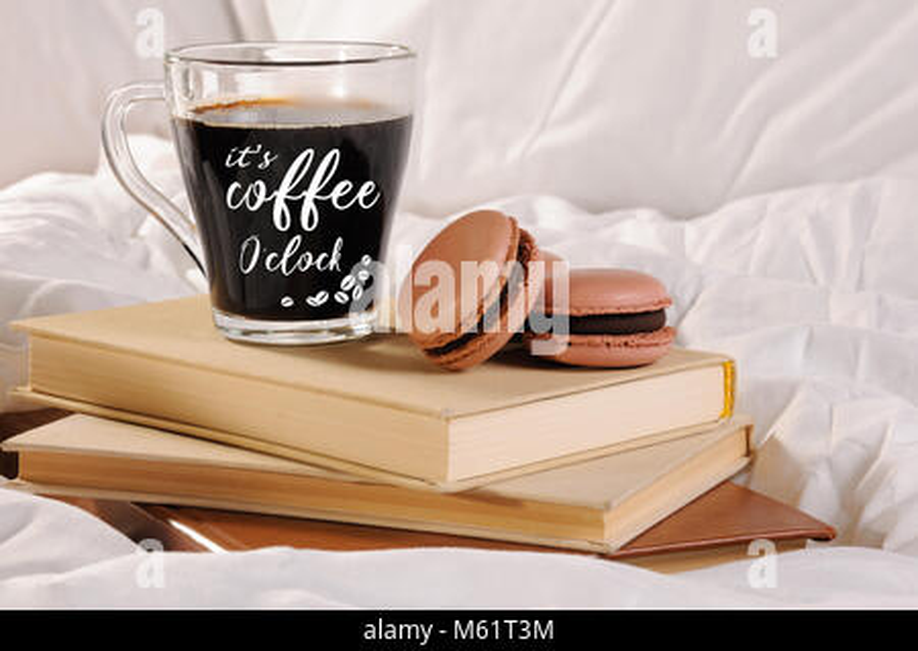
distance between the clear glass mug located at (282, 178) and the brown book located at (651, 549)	18.1 centimeters
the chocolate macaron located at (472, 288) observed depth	62.9 centimeters
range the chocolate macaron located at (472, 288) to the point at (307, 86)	10.0 centimeters
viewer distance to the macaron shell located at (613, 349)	65.1 centimeters
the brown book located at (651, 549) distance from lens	60.2 centimeters
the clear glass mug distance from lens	66.7 centimeters
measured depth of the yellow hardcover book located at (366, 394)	61.3 centimeters
